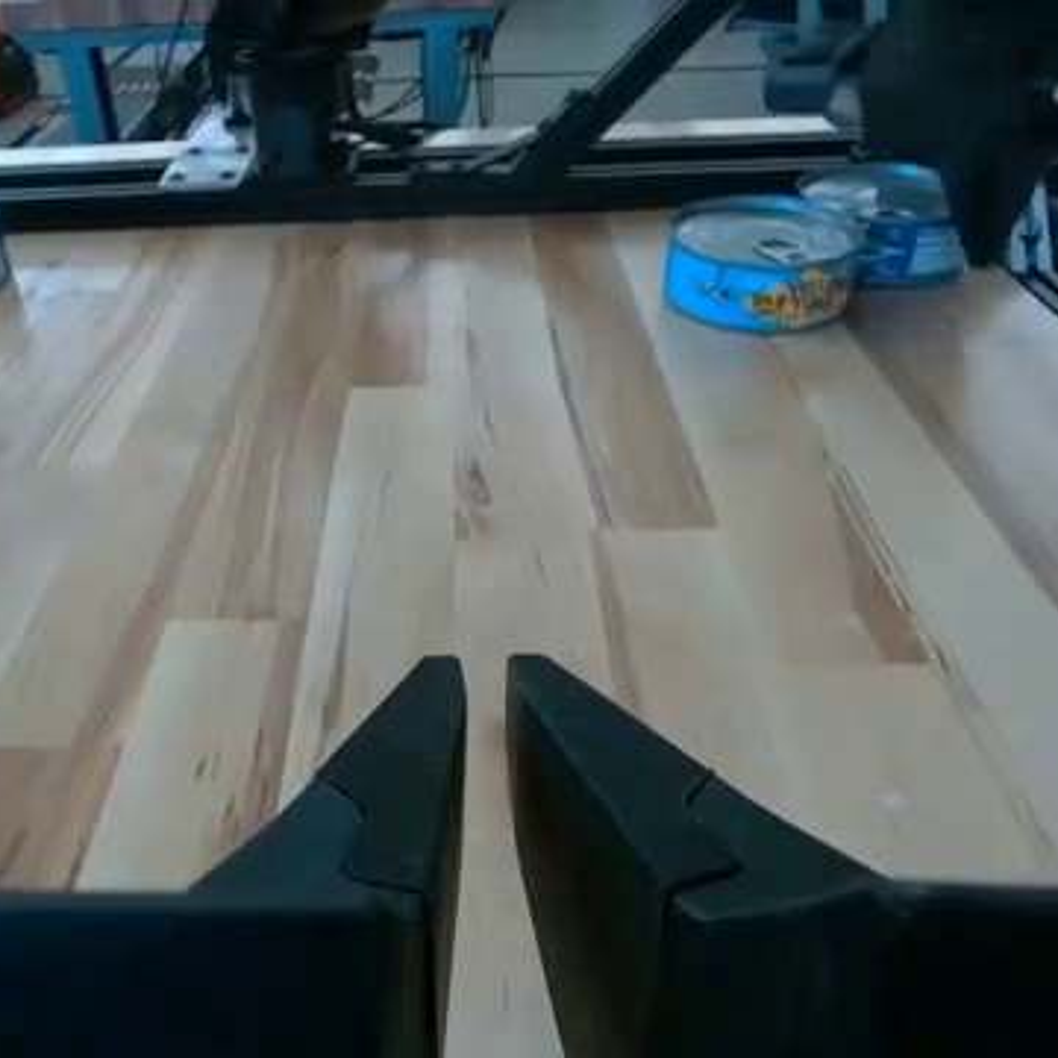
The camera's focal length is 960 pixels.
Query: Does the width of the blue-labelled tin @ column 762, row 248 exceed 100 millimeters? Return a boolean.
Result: False
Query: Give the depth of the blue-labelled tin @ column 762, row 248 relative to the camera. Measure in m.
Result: ~0.419 meters
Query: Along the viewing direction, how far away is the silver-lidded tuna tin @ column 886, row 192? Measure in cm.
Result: ~46.6 centimeters
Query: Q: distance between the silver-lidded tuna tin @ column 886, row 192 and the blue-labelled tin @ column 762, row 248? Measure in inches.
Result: ~4.0 inches
